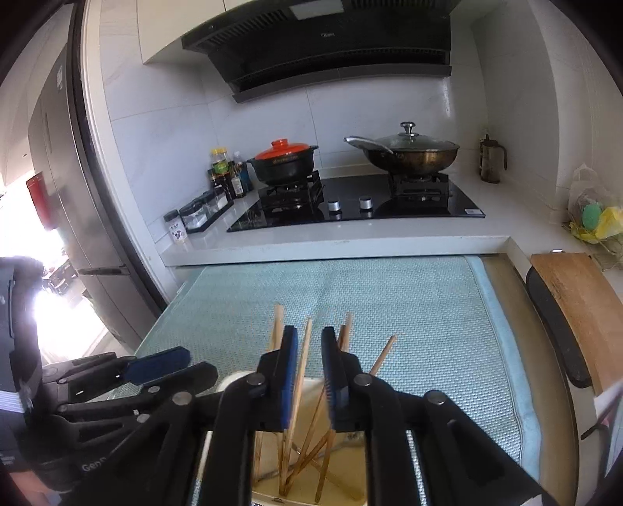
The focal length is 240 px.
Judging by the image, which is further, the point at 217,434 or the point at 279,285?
the point at 279,285

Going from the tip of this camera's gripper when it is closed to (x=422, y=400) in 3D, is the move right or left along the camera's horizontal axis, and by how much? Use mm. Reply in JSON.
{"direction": "right", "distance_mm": 38}

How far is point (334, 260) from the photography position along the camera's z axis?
22.31 inches

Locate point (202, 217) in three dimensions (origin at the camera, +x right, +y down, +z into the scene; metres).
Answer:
(-0.382, -0.187, 0.794)

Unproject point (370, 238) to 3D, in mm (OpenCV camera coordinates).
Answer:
(139, -70, 522)

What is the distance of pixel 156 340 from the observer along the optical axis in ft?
1.520

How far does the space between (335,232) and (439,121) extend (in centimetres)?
73.5

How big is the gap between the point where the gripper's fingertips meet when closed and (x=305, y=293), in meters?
0.373

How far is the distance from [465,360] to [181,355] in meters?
0.375

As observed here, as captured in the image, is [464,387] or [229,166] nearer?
[464,387]

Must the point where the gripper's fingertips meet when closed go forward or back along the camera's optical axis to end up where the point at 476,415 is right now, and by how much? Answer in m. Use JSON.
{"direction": "forward", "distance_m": 0.089}

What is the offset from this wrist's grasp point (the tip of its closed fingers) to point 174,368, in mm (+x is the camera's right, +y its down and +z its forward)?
(-104, 40, 24)

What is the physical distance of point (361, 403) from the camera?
71mm

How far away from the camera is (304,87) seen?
792mm

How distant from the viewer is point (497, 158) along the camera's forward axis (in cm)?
63.2

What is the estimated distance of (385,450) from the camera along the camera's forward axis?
4.7 cm

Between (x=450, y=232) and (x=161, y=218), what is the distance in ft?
2.898

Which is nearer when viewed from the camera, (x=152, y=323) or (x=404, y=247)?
(x=404, y=247)

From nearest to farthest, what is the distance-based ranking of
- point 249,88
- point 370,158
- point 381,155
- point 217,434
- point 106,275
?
point 217,434
point 381,155
point 370,158
point 249,88
point 106,275

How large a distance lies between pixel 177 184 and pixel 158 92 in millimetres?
408

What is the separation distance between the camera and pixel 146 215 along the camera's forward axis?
651mm

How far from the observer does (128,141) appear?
528mm

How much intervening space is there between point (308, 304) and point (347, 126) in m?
0.794

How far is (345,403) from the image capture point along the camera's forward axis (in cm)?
7.2

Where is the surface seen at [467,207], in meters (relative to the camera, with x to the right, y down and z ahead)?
(0.447, -0.173, 0.546)

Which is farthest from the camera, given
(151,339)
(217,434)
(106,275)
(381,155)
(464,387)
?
(106,275)

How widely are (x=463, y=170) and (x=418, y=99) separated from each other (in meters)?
0.364
